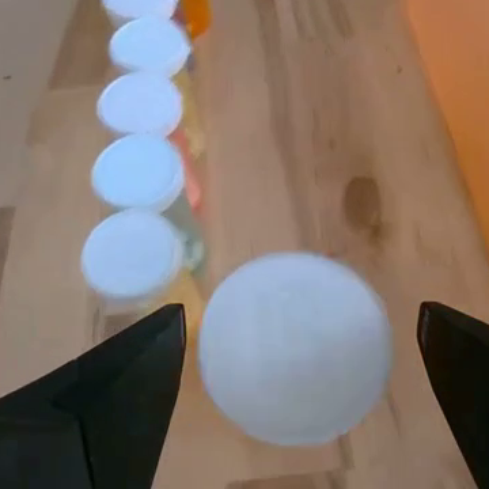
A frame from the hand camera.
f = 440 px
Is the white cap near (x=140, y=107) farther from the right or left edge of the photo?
right
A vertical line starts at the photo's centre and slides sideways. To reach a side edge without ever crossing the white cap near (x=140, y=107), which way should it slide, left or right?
right
